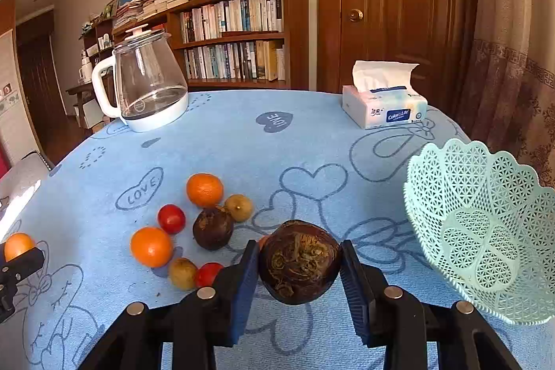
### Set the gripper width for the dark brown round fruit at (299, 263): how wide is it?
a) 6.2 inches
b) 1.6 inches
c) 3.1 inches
b) 1.6 inches

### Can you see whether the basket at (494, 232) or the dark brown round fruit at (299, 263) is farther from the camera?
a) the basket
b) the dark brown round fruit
a) the basket

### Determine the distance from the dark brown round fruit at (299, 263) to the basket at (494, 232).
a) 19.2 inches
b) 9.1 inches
b) 9.1 inches

